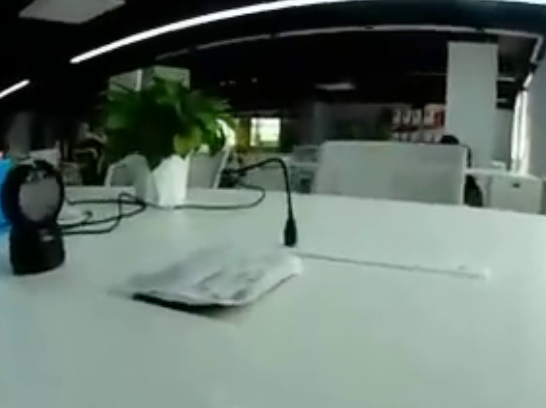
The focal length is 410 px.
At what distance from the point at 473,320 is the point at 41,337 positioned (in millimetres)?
362

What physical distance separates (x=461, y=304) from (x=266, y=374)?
202 millimetres

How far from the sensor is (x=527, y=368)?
0.21 meters

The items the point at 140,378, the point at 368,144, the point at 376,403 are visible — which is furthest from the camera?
the point at 368,144

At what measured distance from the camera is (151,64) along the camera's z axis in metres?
5.68

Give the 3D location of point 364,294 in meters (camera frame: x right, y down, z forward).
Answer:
(0.086, 0.086, 0.372)

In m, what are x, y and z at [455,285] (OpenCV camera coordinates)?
(0.187, 0.083, 0.386)

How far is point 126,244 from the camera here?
597mm

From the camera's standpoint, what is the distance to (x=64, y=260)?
0.50m

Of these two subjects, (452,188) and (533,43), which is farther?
(533,43)

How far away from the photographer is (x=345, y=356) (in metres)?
0.26

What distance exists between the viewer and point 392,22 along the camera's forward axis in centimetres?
450.4

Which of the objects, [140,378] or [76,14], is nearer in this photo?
[140,378]

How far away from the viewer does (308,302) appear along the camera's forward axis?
1.172ft

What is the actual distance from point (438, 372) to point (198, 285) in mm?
225

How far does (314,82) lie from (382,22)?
4.190 ft

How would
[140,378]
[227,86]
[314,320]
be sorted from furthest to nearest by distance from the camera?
[227,86] → [314,320] → [140,378]

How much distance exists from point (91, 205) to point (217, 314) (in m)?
0.81

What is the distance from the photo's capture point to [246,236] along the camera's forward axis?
24.41 inches

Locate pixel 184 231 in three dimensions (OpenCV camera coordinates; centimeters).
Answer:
(-15.0, 4.2, 68.2)

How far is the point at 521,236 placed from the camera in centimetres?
60.5

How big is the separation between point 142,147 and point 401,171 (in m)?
0.71

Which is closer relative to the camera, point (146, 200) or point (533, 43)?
point (146, 200)
